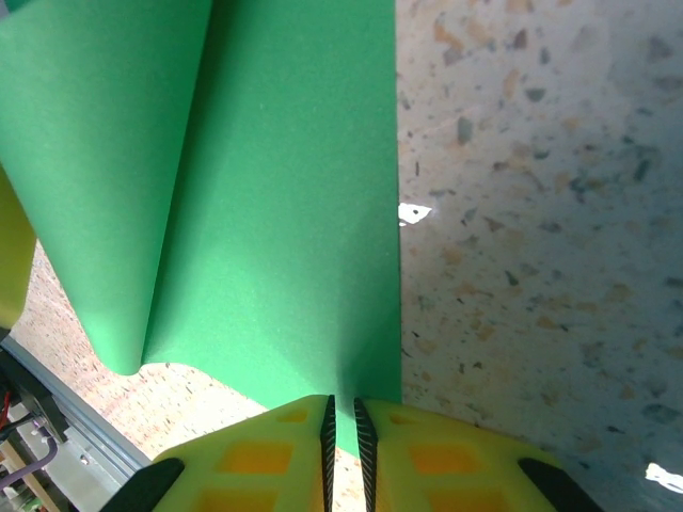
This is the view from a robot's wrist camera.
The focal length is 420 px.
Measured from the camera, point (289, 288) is 3.4 inches away.
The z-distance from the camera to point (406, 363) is 3.0 inches.
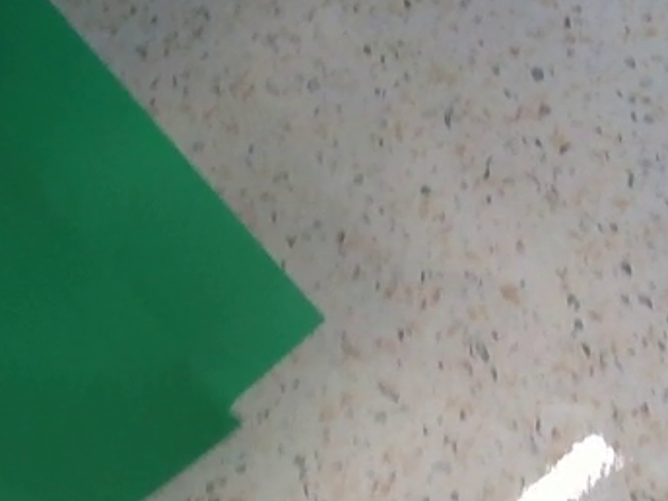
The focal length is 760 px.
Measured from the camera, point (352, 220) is 7.7 inches away.
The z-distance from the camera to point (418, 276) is 7.7 inches.
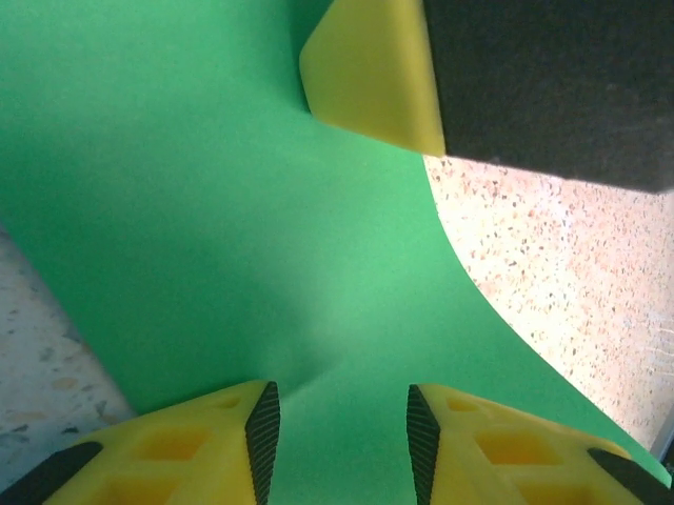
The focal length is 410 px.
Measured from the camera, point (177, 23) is 2.9 inches away.
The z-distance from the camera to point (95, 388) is 2.9 inches.
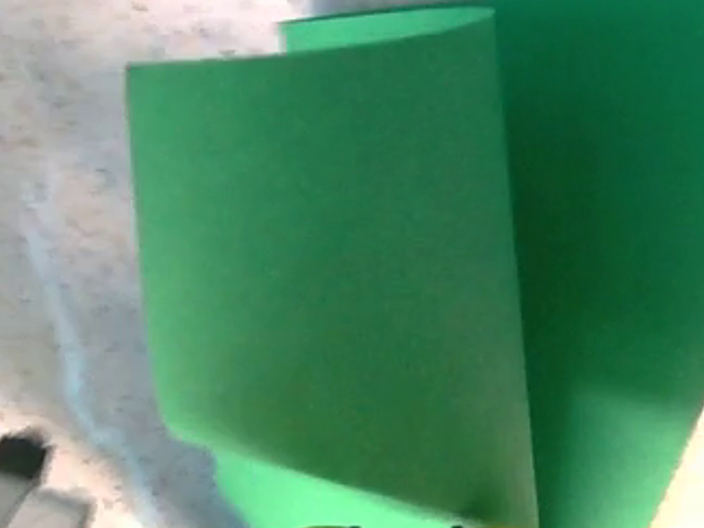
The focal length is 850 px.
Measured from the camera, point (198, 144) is 3.3 inches away.
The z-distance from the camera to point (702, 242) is 3.5 inches.
